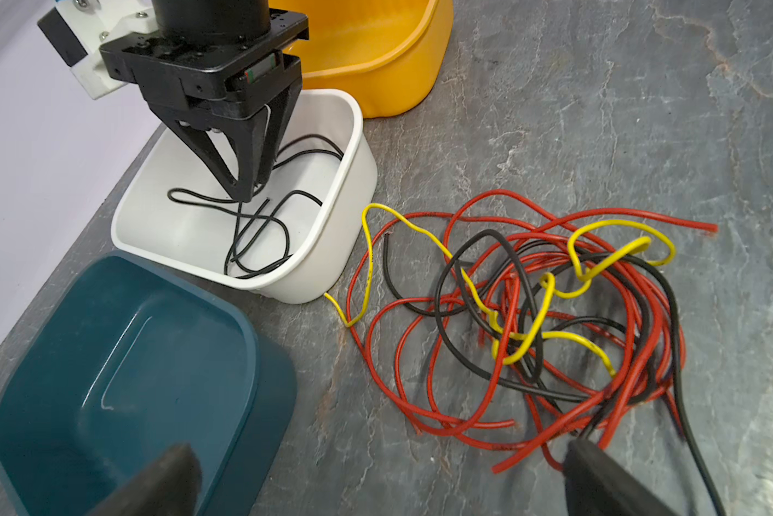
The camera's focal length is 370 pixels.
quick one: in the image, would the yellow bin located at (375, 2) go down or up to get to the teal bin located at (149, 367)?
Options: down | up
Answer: down
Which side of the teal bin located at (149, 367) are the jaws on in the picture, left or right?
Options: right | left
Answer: right
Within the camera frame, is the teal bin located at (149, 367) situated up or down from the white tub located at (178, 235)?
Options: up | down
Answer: down
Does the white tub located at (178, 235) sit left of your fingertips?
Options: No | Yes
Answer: Yes
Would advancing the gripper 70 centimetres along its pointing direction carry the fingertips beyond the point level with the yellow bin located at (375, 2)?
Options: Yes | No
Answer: Yes
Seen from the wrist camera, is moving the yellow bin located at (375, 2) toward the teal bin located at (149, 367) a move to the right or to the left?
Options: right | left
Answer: left
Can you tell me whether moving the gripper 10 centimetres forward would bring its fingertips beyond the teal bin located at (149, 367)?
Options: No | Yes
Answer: No
